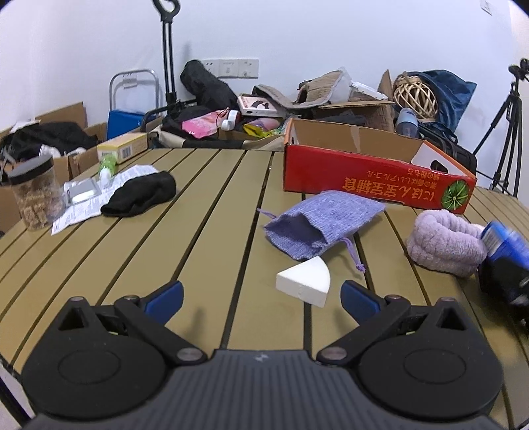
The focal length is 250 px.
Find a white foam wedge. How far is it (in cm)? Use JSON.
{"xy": [304, 281], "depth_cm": 18.7}
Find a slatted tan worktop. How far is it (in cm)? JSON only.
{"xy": [212, 212], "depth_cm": 32.1}
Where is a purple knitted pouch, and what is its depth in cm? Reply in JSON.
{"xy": [317, 225], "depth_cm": 20.9}
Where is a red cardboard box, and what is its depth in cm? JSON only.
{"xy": [374, 172], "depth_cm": 31.9}
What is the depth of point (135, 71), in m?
0.905
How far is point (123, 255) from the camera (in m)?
0.232
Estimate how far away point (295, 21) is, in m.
0.770
